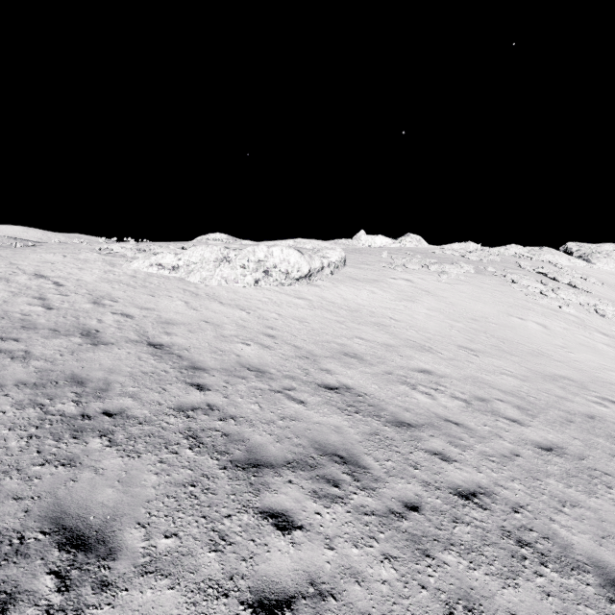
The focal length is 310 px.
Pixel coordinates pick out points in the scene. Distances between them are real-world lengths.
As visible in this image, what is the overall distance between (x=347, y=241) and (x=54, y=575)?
128ft

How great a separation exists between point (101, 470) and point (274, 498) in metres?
2.65

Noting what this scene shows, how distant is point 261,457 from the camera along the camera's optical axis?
5.60 meters

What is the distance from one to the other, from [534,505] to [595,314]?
82.1ft

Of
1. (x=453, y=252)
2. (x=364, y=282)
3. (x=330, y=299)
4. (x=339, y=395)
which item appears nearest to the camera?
(x=339, y=395)

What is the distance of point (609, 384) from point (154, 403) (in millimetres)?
18308

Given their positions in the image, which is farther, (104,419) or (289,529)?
(104,419)

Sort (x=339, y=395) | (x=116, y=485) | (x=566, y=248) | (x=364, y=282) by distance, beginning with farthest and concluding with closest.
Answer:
(x=566, y=248), (x=364, y=282), (x=339, y=395), (x=116, y=485)

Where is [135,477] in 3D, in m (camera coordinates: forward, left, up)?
(4.64, 2.61, -2.56)

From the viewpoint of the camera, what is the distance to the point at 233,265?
18.9m

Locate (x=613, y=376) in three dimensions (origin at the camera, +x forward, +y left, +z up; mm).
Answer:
(14711, -14642, -3287)

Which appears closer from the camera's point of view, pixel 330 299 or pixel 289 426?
pixel 289 426

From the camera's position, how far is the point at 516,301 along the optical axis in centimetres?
2320

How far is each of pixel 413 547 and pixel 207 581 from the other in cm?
284

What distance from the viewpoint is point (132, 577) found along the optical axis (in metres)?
3.33

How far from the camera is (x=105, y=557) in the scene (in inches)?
136

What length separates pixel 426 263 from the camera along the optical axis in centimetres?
2902

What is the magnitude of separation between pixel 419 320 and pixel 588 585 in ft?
44.7

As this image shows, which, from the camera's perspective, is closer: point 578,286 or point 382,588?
point 382,588

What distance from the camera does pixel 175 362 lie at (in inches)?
349

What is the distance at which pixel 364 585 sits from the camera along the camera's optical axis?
3.75 m

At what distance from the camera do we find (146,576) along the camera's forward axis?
11.0ft

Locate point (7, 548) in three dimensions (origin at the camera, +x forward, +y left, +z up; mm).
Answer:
(3367, 3288, -2636)
